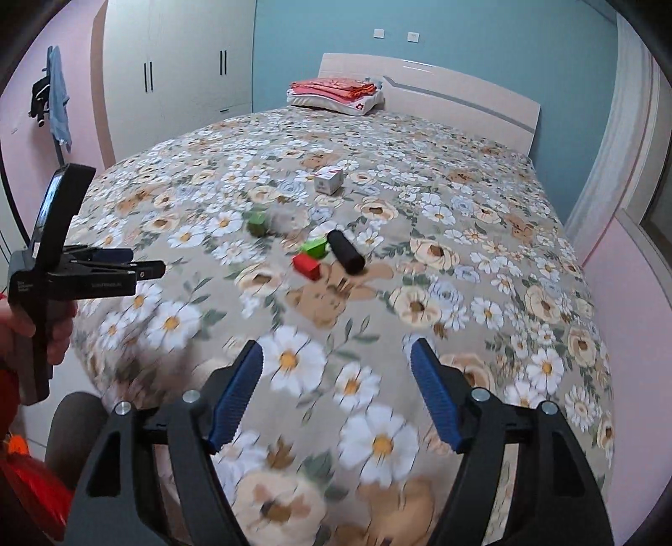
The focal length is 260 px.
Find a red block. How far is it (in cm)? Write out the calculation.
Location: (304, 264)
Edge pixels: (294, 257), (320, 274)
Apparent size = √((320 − 294)² + (274 − 257)²) = 31 px
Actual size ≈ 4.7 cm
Depth = focal length × actual size ÷ apparent size = 260 × 4.7 ÷ 31 = 39.4 cm
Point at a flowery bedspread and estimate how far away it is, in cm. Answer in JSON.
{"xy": [337, 455], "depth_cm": 19.4}
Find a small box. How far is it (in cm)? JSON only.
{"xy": [330, 179], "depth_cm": 52.0}
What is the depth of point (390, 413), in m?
0.230
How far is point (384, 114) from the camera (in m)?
1.557
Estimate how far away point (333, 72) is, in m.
1.657
